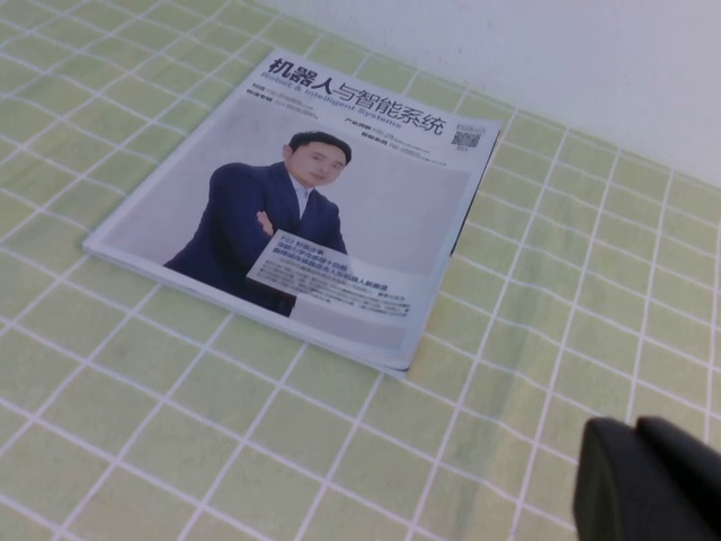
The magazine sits 48.9 centimeters from the camera.
